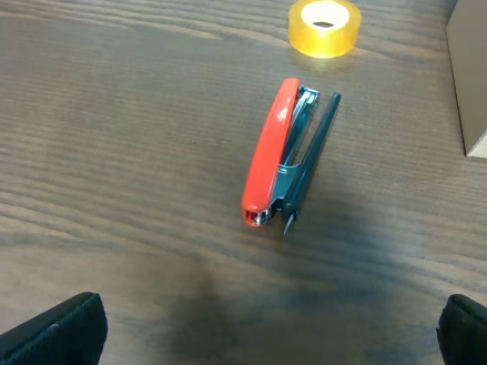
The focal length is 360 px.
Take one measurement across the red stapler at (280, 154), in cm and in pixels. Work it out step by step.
Physical span ≈ 3.8 cm
Edges: (257, 146), (315, 167)
Apparent span = √((315 - 257)² + (167 - 146)²) = 62 px
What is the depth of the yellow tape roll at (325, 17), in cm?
26.9
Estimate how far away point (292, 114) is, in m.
0.219
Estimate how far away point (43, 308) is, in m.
0.179
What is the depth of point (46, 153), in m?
0.228
